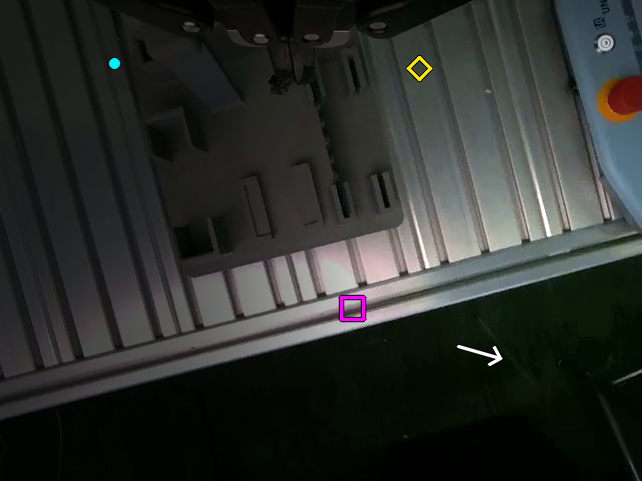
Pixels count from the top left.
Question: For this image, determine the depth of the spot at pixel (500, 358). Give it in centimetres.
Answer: About 119.3 cm.

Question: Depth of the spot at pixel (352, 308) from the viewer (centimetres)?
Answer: About 37.7 cm.

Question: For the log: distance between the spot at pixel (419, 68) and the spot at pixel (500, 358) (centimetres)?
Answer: About 107.7 cm.

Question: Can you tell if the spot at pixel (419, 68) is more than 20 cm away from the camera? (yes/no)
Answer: Yes.

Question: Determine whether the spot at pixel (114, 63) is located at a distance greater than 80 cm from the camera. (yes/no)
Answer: No.

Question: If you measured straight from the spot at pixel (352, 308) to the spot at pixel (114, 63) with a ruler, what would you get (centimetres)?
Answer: About 32.0 cm.

